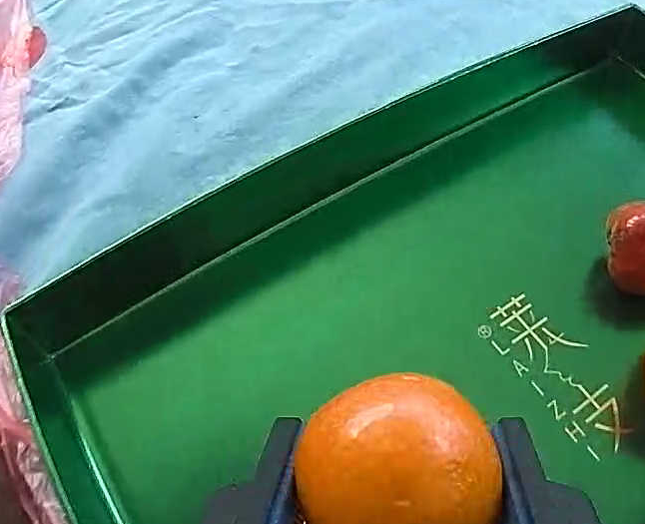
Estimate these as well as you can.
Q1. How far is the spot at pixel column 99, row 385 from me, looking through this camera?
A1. 20.0 centimetres

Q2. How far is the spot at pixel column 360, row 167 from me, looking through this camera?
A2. 23.3 centimetres

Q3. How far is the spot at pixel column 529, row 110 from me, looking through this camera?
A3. 25.4 centimetres

